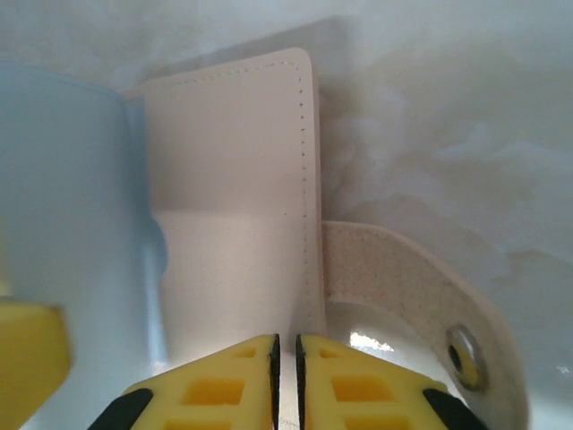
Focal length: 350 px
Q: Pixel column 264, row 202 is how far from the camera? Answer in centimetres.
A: 9.9 cm.
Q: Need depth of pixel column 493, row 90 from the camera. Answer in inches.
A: 3.2 in.
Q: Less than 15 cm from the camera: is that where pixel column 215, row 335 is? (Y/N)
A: Y.
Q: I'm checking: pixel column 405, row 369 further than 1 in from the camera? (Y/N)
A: Y.
